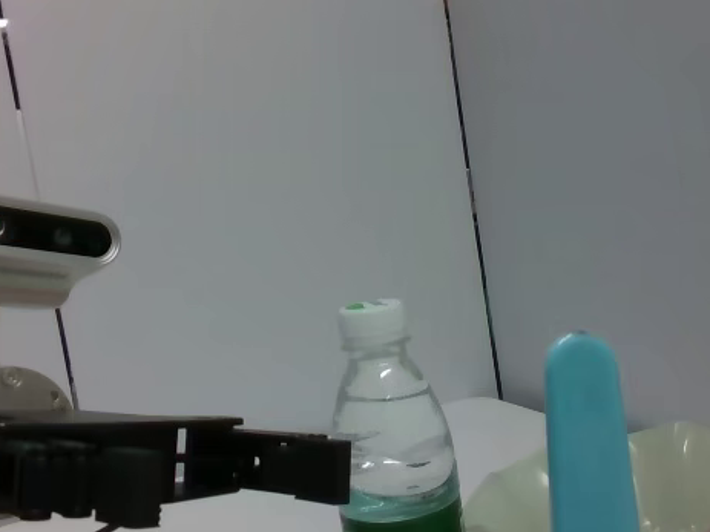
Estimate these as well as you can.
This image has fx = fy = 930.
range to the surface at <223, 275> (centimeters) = 85.0
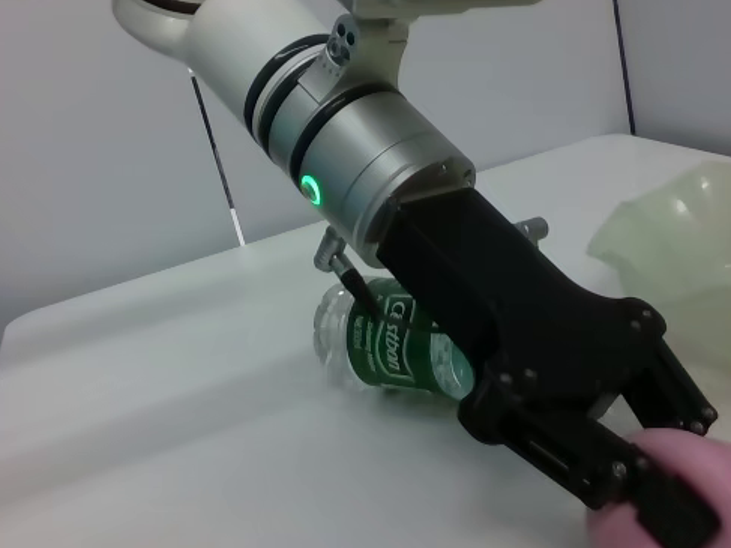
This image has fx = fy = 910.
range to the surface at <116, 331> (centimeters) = 70.0
